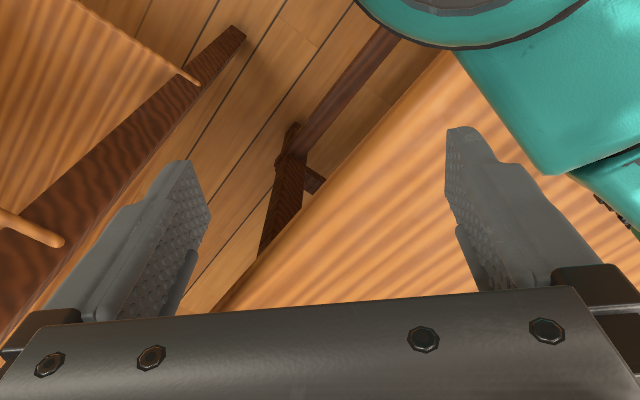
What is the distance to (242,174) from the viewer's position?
1309mm

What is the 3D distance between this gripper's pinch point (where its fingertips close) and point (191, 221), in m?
0.051

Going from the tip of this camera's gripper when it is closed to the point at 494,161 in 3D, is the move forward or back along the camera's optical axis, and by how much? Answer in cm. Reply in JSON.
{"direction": "back", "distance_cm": 3.7}

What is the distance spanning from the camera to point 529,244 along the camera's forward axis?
0.087m

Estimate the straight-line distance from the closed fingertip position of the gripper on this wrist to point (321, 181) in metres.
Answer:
0.914

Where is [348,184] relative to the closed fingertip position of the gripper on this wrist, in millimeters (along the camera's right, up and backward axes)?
(30, 7, -255)

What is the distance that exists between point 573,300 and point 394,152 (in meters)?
0.331

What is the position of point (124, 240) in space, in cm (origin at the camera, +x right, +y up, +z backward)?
(-5.4, -1.1, -11.0)

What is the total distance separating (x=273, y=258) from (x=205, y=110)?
84.2 centimetres

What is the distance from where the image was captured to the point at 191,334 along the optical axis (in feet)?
0.218

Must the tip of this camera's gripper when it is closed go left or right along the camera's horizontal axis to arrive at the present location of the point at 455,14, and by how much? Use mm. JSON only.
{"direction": "right", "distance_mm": 38}

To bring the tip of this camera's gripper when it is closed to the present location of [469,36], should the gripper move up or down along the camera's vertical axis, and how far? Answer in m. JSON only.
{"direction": "up", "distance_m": 0.039}

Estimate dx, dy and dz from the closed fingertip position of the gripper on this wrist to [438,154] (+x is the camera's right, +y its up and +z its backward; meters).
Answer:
(0.116, 0.035, -0.232)

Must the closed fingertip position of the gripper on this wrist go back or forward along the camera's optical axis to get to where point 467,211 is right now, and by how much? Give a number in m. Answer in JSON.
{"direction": "back", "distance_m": 0.029}

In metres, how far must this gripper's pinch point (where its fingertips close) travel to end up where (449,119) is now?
0.252

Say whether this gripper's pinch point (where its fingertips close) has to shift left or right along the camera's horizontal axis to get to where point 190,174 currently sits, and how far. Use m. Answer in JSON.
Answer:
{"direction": "left", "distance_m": 0.048}

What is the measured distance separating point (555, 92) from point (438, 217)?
310 mm

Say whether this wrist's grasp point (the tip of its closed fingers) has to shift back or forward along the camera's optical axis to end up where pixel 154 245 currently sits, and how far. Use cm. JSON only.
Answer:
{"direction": "back", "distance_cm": 4.1}

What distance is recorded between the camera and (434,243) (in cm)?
44.8

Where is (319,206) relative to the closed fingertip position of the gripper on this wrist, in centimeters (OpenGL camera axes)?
(0.0, -1.6, -27.7)
